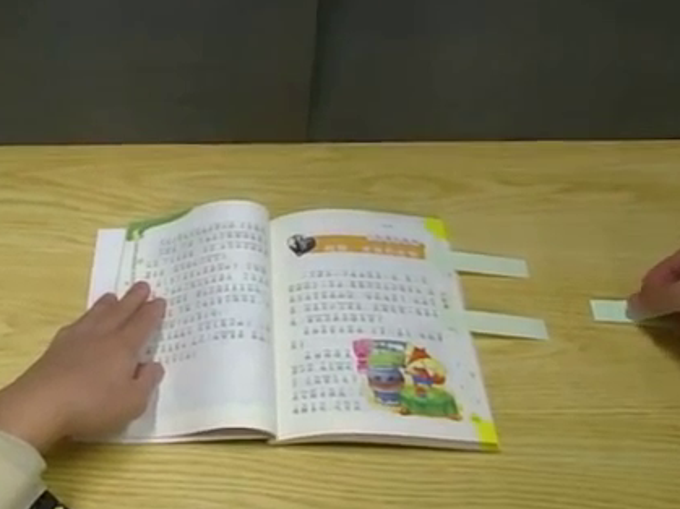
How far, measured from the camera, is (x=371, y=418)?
51.8cm

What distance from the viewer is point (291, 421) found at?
51.6 cm

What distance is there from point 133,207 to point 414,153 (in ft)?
0.806

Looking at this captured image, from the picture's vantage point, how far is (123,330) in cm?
52.1

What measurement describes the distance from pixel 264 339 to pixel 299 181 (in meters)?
0.189

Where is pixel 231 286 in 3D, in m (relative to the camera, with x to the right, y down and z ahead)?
(-0.077, 0.026, 0.567)

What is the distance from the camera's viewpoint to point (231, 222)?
0.606m

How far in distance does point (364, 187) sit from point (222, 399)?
24.7 cm

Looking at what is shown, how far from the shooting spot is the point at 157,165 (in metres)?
0.692

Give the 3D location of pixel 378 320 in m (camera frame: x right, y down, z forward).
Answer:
(0.024, 0.050, 0.567)

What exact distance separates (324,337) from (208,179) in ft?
0.689

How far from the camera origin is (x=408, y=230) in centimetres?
63.8

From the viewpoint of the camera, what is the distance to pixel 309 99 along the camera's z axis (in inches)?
26.49

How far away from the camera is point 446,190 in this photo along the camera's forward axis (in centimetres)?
68.1

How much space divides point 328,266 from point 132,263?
0.153m

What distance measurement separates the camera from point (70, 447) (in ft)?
1.678

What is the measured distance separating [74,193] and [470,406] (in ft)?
1.228

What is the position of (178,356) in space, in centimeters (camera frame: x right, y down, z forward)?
(-10.9, 7.8, 53.9)
